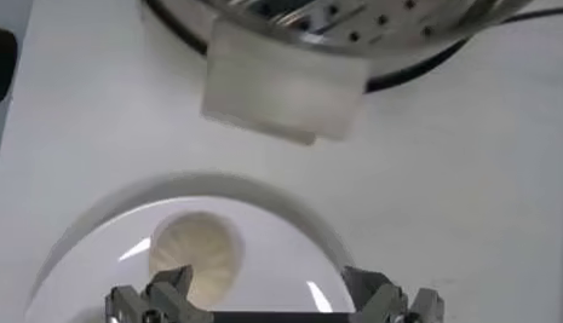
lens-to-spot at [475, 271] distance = 41.8 cm
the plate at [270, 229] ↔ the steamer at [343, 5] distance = 20.1 cm
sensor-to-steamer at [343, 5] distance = 27.8 cm
